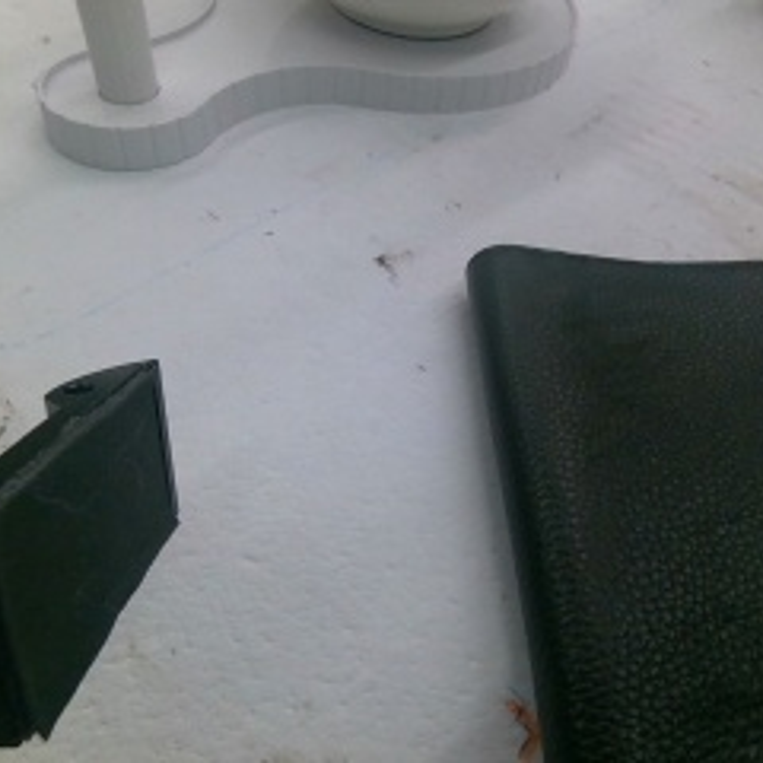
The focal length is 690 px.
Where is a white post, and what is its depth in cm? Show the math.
Pixel: (112, 33)
Endpoints: (90, 56), (146, 42)
Apparent size = sqrt((146 - 90)**2 + (56 - 42)**2) = 58 px
True size ~ 1.9 cm
Distance = focal length * true size / apparent size = 690 * 1.9 / 58 = 22.6 cm
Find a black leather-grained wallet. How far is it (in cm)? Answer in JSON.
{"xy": [720, 640], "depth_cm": 13.4}
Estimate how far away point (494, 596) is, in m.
0.152
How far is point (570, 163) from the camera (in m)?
0.275
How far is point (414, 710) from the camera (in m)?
0.134
